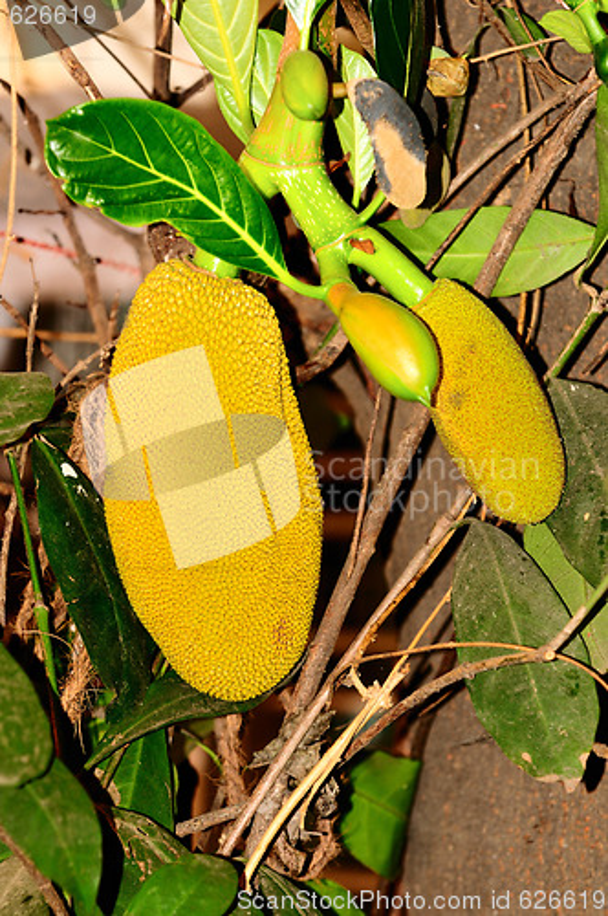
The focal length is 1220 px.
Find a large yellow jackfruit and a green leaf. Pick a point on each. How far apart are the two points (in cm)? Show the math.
Large yellow jackfruit: pixel (211, 484), depth ≈ 50.1 cm
Green leaf: pixel (522, 691), depth ≈ 56.7 cm
Offset across the image ≈ 17.0 cm
Depth offset = 56.7 − 50.1 = 6.6 cm
Distance = √(offset across the image² + depth offset²) = √(17.0² + 6.6²) = 18.2 cm
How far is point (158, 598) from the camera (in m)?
0.512
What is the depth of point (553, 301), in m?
0.644
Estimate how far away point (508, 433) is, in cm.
50.2
